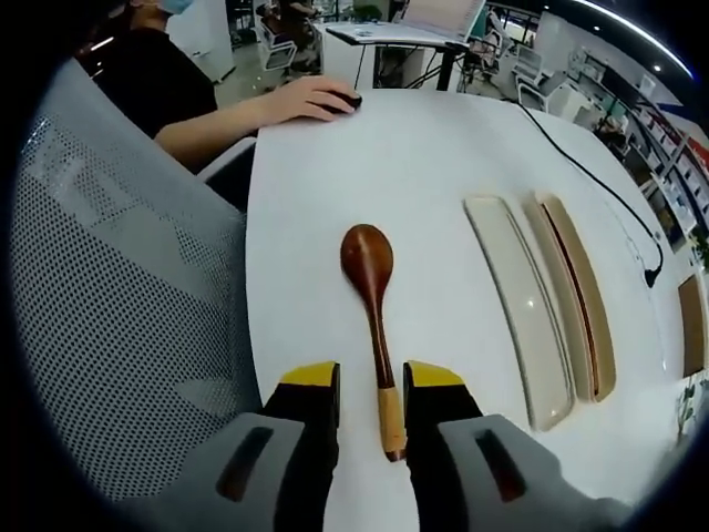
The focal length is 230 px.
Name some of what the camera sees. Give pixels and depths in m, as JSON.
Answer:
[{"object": "white table", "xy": [433, 178], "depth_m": 0.240}]

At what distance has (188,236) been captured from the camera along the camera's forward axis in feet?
0.509

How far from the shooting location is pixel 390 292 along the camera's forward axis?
0.577ft

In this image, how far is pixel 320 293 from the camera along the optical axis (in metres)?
0.173

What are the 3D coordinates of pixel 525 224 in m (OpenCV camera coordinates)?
(0.176, -0.039, 0.215)

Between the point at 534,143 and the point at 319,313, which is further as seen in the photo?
the point at 534,143

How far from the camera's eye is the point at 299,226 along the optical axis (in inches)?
8.01

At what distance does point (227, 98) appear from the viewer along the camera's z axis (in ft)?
6.565

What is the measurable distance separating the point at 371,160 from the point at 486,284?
0.180m

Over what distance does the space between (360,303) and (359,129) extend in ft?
0.795

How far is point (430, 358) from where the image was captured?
15.2 cm

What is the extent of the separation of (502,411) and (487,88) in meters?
4.003

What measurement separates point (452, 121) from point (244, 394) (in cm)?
44.7

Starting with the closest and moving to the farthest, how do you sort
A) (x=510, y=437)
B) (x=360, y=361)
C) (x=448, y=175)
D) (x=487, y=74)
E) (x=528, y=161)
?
(x=510, y=437) → (x=360, y=361) → (x=448, y=175) → (x=528, y=161) → (x=487, y=74)

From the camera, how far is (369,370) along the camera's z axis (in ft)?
0.482

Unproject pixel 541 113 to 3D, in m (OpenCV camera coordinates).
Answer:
(0.516, -0.431, 0.445)

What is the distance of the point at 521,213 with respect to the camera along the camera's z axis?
22.3 centimetres

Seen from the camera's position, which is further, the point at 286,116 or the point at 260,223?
the point at 286,116
